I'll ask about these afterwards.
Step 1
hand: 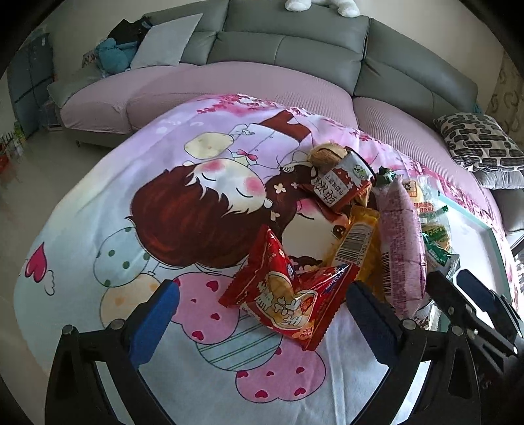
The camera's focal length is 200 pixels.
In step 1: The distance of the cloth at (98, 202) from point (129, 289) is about 5in.
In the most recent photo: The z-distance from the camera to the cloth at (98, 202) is 7in.
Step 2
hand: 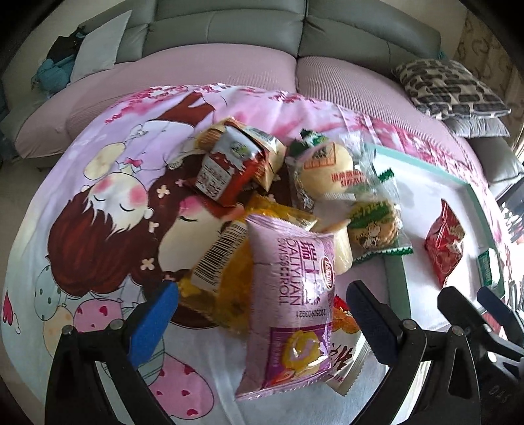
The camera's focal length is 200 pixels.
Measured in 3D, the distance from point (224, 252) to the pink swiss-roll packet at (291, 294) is 2in.
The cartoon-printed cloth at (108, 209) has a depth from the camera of 6in.
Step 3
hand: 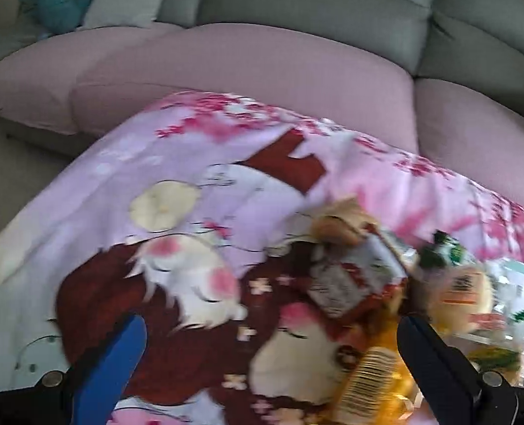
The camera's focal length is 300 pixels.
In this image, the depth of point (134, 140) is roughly 13in.
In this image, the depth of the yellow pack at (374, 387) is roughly 6in.
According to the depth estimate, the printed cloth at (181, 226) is 10in from the camera.
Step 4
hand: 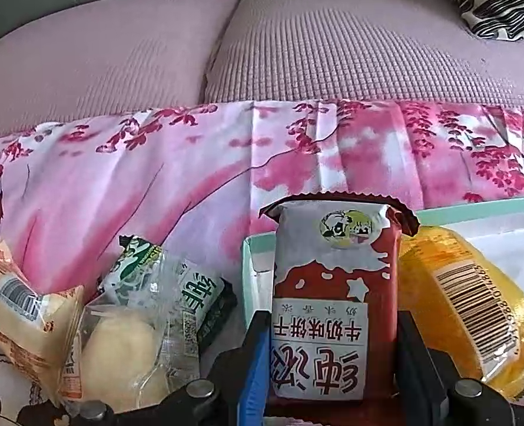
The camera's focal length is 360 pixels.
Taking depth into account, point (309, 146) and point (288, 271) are 7in apart.
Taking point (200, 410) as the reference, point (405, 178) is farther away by 6in.
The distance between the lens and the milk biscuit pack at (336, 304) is 4in.
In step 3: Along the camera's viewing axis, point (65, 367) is 6in out.
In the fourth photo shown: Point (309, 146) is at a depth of 10in.
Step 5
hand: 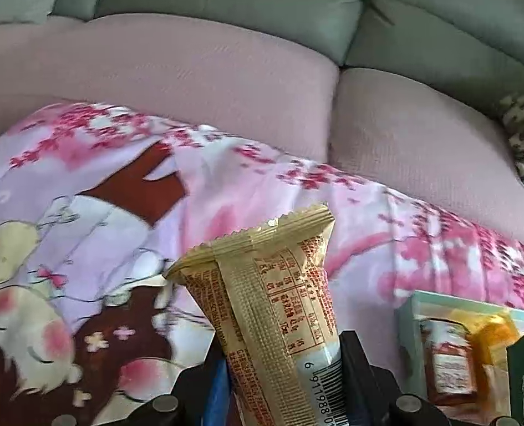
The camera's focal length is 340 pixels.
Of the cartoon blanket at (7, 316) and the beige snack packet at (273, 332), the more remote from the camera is the cartoon blanket.
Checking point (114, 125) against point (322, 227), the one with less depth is point (322, 227).
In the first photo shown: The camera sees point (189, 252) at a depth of 6in.
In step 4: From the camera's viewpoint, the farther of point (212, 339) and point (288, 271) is point (212, 339).
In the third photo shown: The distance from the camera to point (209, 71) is 21in.
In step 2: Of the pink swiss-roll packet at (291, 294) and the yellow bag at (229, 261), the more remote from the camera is the yellow bag.
